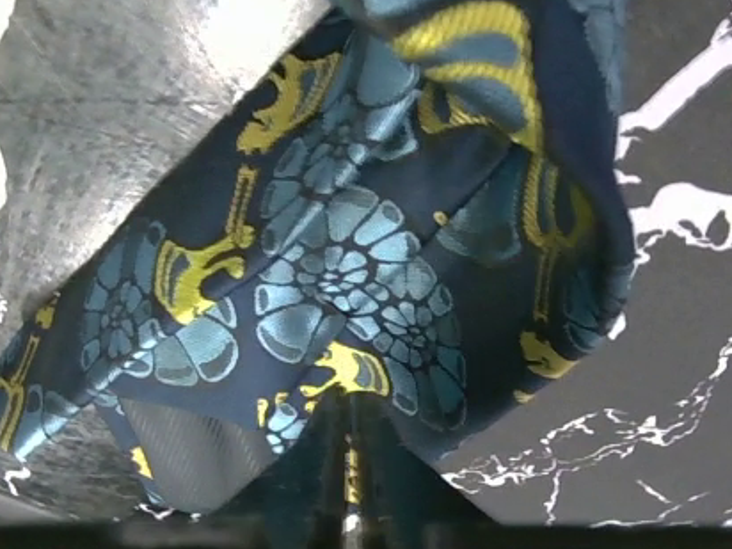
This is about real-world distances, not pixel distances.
What's the length of the vector from the spot at (125, 160) to the spot at (633, 423)? A rough figure will do. 14 cm
Any idea how far the spot at (363, 80) is from the spot at (711, 249)? A rough figure will do. 8 cm
How far is the spot at (150, 41) to the spot at (0, 16)? A rough figure will do. 3 cm
Let me know the depth of the spot at (363, 80). A rough figure will do. 11 cm
The spot at (711, 249) is how far from the camera? A rough figure will do. 14 cm
